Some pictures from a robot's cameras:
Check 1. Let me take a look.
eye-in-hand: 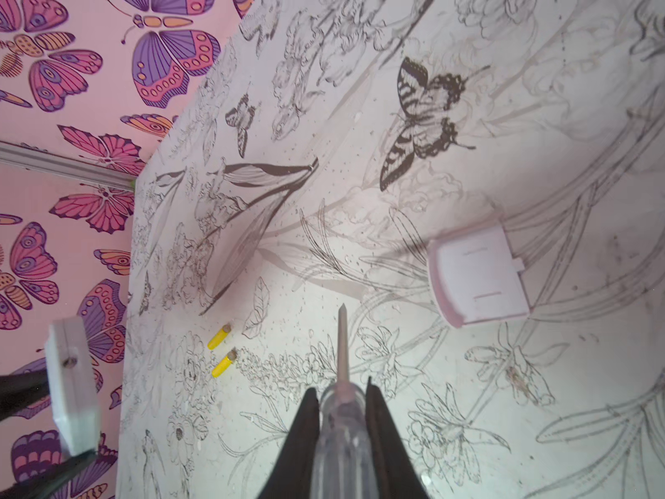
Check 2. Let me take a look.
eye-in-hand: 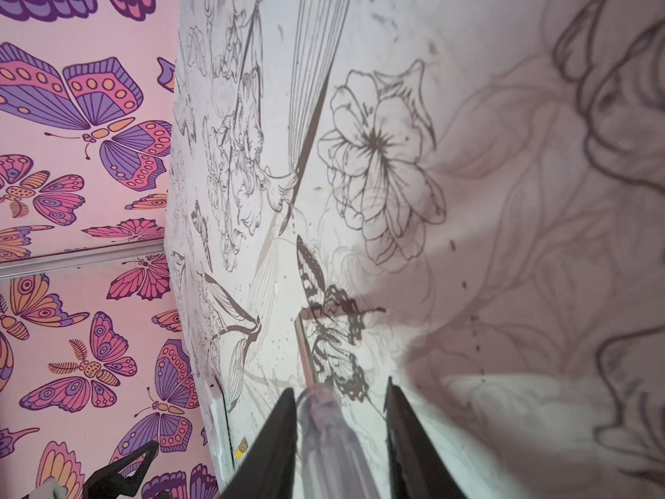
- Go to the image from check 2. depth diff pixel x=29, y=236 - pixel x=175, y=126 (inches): 9.5
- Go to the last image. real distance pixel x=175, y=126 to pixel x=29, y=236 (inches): 20.1
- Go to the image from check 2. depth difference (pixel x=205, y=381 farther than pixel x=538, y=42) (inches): 20.1
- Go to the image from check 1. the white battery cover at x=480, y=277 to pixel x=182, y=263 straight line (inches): 17.6
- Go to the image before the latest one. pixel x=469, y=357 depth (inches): 6.1
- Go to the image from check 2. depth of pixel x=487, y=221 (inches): 2.7
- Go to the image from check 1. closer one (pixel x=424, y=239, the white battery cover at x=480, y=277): white battery cover at x=480, y=277
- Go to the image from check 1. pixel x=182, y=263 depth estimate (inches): 18.2
